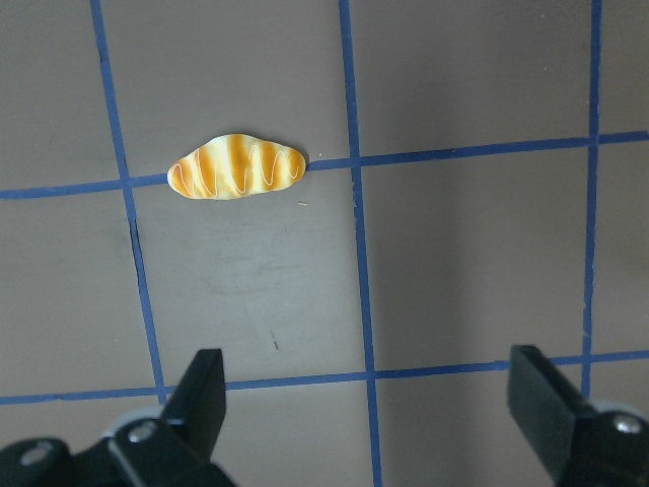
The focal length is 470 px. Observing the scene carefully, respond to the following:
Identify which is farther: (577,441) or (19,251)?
(19,251)

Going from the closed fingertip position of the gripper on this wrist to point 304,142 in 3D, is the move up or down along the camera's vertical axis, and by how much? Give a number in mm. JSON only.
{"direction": "up", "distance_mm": 139}

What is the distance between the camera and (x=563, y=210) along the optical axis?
48.8 cm

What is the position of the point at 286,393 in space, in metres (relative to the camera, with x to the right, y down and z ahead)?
(-0.053, 0.172, 0.538)

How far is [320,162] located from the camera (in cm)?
48.2

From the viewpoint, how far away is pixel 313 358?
1.735 ft

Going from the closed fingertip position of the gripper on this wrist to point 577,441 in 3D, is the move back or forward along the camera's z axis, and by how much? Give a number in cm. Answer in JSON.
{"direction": "back", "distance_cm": 5.4}

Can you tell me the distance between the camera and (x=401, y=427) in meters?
0.55

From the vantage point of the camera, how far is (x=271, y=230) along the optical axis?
1.634 ft

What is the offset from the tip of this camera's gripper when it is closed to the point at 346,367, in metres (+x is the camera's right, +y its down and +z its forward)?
(0.004, 0.102, 0.371)

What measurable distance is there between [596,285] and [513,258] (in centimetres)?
9.6

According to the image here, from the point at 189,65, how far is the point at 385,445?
0.47 m

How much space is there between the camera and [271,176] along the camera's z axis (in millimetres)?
463

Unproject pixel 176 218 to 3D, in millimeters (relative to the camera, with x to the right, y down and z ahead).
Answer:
(-163, -24, 497)

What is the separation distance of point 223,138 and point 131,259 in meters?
0.17

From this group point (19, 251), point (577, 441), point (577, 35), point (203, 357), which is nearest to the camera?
point (577, 441)

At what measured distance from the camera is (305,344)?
0.53 meters

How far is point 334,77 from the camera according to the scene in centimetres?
46.4

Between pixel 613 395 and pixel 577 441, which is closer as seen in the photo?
pixel 577 441

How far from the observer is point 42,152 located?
0.48 metres

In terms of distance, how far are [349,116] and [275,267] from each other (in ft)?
0.57

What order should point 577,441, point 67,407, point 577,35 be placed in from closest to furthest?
point 577,441 < point 577,35 < point 67,407

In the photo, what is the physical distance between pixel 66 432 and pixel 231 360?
0.22 m

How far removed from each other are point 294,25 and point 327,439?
448mm

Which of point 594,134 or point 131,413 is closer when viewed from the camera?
point 594,134

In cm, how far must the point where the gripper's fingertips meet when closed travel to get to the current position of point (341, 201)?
34.1

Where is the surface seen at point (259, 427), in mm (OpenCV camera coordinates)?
(-85, 215, 549)
